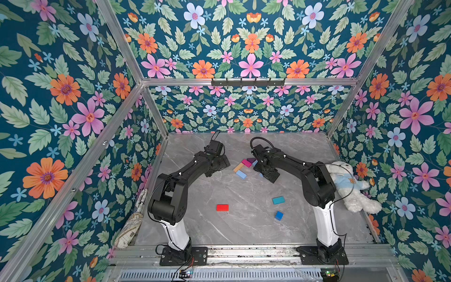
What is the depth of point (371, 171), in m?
0.894
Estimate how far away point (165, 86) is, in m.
0.986
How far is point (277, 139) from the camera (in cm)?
119.6
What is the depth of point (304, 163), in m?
0.602
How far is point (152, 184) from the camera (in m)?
1.003
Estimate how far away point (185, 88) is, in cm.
99.7
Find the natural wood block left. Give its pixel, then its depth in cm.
(241, 165), 104.6 cm
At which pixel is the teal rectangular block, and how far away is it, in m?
(279, 200), 0.919 m
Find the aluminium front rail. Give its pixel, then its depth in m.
(121, 255), 0.773 m
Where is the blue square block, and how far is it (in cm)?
(279, 215), 86.0 cm
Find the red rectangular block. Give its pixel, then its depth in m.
(219, 207), 0.903 m
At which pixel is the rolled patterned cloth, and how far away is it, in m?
(132, 224), 0.812 m
